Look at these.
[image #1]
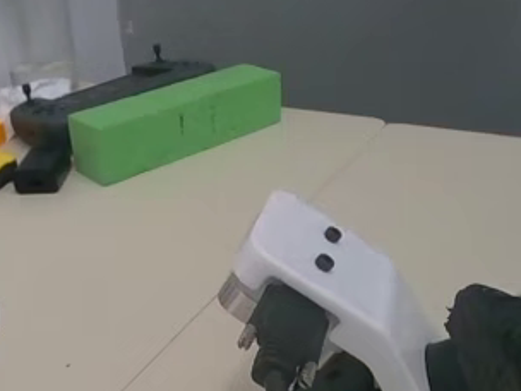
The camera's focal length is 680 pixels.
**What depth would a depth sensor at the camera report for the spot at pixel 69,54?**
779 millimeters.

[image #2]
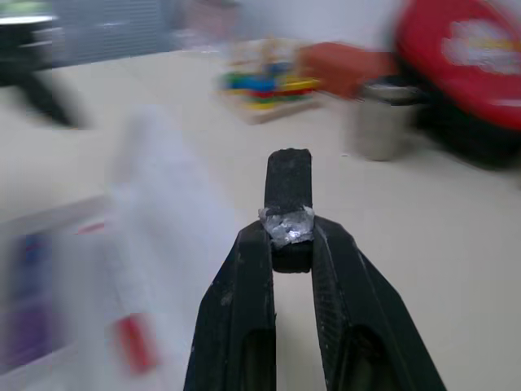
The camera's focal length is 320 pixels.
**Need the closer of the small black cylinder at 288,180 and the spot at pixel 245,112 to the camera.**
The small black cylinder at 288,180.

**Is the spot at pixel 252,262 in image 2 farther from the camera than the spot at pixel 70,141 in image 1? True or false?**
False.

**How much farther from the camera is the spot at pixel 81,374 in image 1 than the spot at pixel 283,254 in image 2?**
259 millimeters.

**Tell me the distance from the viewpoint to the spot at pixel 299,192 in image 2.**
101 millimeters.

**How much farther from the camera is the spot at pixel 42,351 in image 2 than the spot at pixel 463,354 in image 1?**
86 millimeters.

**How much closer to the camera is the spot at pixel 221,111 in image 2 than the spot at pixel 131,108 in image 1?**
135 millimeters.

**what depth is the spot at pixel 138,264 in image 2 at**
247 millimeters.

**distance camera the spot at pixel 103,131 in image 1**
577 millimeters.

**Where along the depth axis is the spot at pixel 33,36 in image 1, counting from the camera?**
776 millimeters.

